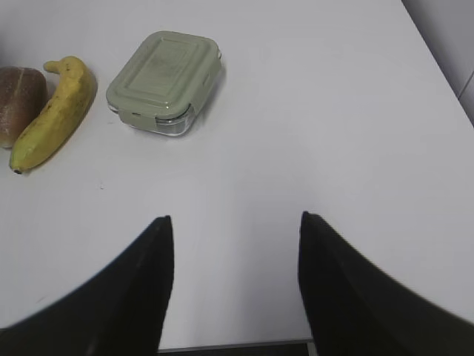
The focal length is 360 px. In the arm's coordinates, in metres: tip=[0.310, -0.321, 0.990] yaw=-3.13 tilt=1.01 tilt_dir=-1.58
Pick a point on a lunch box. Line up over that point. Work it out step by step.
Lunch box: pixel (164, 82)
Where the gripper would land: (223, 343)
Gap right in the picture ≈ -0.069 m
Gap up in the picture ≈ 0.262 m
Picture right, in the arm's axes = (cos(yaw), sin(yaw)) = (cos(-3.13), sin(-3.13)) = (-1.000, -0.012)
Picture up, in the arm's axes = (-sin(yaw), cos(yaw)) = (0.012, -1.000)
Move = gap right × picture right + gap up × picture up = -0.069 × (-1.000, -0.012) + 0.262 × (0.012, -1.000) = (0.072, -0.261) m
New position = tip + move = (0.310, -0.321) + (0.072, -0.261) = (0.382, -0.582) m
Length of the move = √(0.072² + (-0.261)²) = 0.271 m
Lined up before moving (within 0.02 m)? 0.271 ≥ 0.02, so no
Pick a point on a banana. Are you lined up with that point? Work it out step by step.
Banana: pixel (54, 111)
Where the gripper would land: (223, 343)
Gap right in the picture ≈ -0.199 m
Gap up in the picture ≈ 0.246 m
Picture right, in the arm's axes = (cos(yaw), sin(yaw)) = (cos(-3.13), sin(-3.13)) = (-1.000, -0.012)
Picture up, in the arm's axes = (-sin(yaw), cos(yaw)) = (0.012, -1.000)
Move = gap right × picture right + gap up × picture up = -0.199 × (-1.000, -0.012) + 0.246 × (0.012, -1.000) = (0.202, -0.244) m
New position = tip + move = (0.310, -0.321) + (0.202, -0.244) = (0.512, -0.565) m
Length of the move = √(0.202² + (-0.244)²) = 0.317 m
Lined up (within 0.02 m)? 0.317 ≥ 0.02, so no
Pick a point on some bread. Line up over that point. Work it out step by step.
Bread: pixel (16, 100)
Where the gripper would land: (223, 343)
Gap right in the picture ≈ -0.240 m
Gap up in the picture ≈ 0.254 m
Picture right, in the arm's axes = (cos(yaw), sin(yaw)) = (cos(-3.13), sin(-3.13)) = (-1.000, -0.012)
Picture up, in the arm's axes = (-sin(yaw), cos(yaw)) = (0.012, -1.000)
Move = gap right × picture right + gap up × picture up = -0.240 × (-1.000, -0.012) + 0.254 × (0.012, -1.000) = (0.243, -0.251) m
New position = tip + move = (0.310, -0.321) + (0.243, -0.251) = (0.553, -0.572) m
Length of the move = √(0.243² + (-0.251)²) = 0.349 m
Lined up before moving (within 0.02 m)? 0.349 ≥ 0.02, so no
